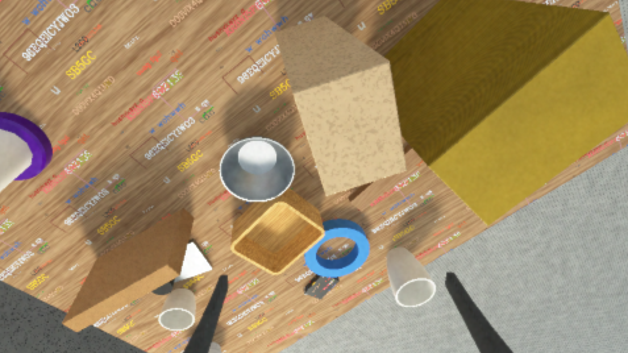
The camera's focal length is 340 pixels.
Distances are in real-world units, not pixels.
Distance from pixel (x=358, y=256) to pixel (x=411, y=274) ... 9cm
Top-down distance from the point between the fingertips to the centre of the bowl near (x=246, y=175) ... 13cm
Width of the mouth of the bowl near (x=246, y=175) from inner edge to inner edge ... 10cm
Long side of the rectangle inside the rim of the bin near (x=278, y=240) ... 11cm
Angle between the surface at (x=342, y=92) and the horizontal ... 0°
